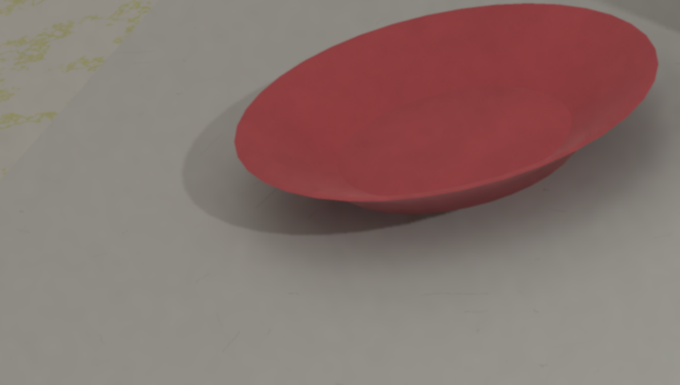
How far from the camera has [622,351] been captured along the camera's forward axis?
2.287ft

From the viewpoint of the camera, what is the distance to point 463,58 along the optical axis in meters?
0.88

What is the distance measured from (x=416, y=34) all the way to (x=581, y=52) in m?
0.07

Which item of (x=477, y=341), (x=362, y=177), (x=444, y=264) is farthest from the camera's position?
(x=362, y=177)

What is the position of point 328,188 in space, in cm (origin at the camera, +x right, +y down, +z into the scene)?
(-0.4, -0.1, 80.6)

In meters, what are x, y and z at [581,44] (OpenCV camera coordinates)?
(0.084, -0.052, 0.854)

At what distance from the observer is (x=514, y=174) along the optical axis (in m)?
0.76

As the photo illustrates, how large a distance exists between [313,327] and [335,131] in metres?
0.12

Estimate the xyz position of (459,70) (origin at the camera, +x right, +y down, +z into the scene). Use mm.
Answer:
(43, -43, 874)

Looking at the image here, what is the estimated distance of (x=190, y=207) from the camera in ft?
2.76

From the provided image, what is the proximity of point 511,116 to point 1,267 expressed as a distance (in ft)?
0.60

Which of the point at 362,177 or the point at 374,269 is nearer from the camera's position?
the point at 374,269

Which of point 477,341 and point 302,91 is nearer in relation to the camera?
point 477,341

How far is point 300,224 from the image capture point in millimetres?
812

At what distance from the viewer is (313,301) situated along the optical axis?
76.3 centimetres

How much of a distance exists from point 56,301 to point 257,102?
0.11m

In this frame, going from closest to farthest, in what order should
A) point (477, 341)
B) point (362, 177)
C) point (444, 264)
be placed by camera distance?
point (477, 341), point (444, 264), point (362, 177)

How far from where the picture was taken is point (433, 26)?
88.6cm

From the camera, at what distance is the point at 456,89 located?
87.0cm

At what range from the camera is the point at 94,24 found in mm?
3281

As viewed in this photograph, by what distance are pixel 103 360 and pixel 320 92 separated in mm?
154

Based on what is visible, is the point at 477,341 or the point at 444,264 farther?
the point at 444,264
